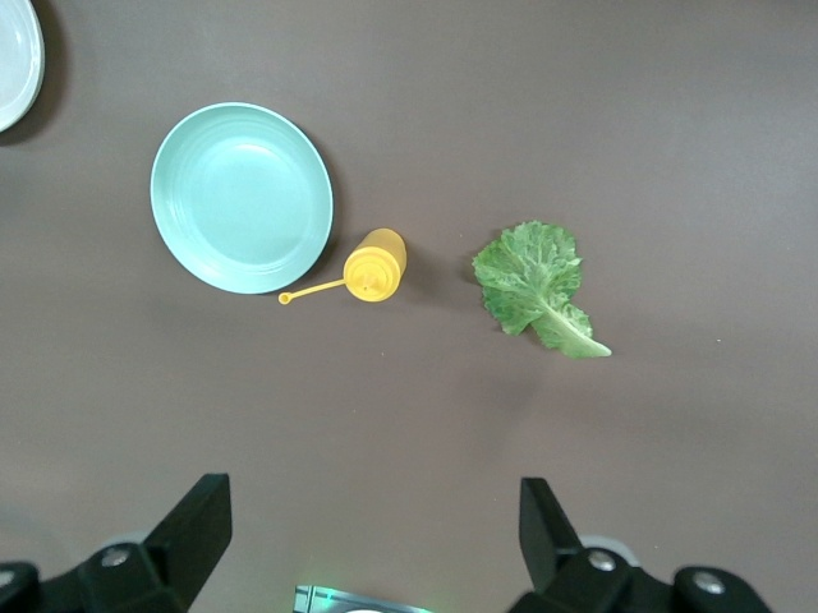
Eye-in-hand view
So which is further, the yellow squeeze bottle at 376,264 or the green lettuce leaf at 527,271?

the green lettuce leaf

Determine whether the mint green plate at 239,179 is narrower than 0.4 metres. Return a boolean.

true

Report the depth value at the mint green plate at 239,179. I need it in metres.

0.535 metres

